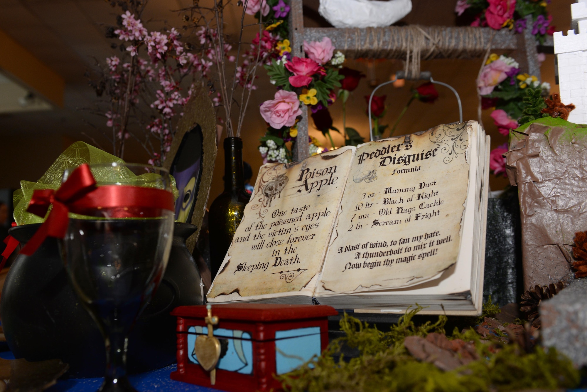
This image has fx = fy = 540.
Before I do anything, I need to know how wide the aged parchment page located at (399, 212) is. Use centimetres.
16.2cm

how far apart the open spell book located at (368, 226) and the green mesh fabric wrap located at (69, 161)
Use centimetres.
41.7cm

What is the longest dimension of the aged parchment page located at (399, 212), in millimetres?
252mm

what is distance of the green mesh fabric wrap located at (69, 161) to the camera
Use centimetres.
74.3cm

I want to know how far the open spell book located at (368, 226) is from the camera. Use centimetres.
67.4cm

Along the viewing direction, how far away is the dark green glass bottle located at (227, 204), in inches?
35.2in

